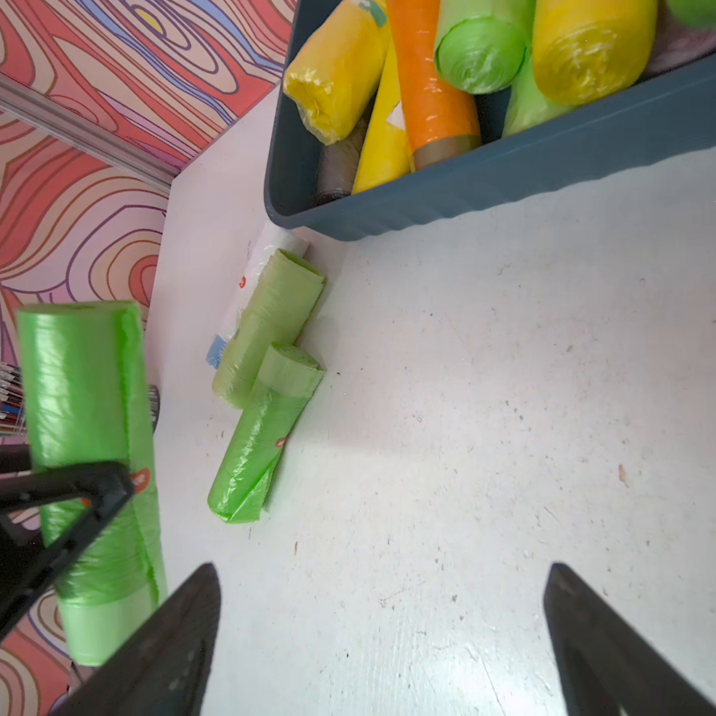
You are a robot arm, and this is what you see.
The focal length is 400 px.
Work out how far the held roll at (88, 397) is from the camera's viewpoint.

Estimated at 15.9 cm.

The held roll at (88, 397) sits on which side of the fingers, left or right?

Left, judging by the image.

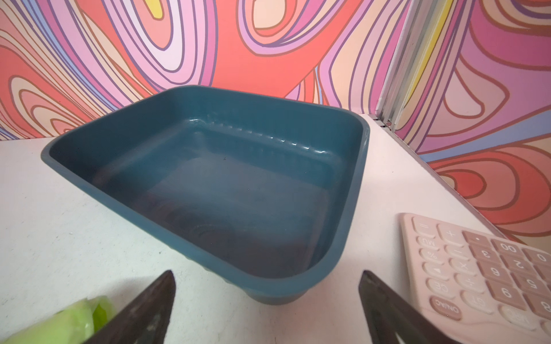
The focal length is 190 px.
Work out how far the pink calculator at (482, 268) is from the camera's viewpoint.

Estimated at 15.9 cm.

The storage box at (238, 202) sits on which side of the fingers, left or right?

Left, judging by the image.

